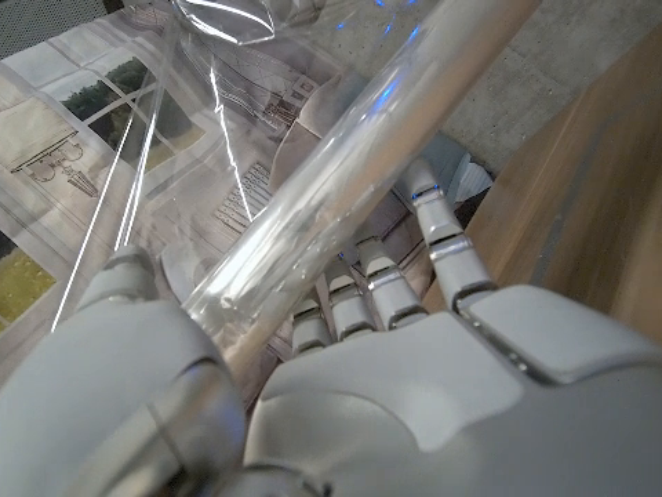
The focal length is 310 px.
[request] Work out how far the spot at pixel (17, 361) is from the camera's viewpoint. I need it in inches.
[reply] 14.5 in.
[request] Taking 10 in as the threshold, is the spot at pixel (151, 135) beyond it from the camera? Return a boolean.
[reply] True
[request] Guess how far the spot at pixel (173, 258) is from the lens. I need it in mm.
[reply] 483 mm.
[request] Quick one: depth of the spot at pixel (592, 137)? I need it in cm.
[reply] 41.7 cm.
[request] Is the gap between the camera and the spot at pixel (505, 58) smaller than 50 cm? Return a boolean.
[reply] False
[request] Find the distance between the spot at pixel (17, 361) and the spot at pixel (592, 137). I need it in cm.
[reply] 78.8 cm.
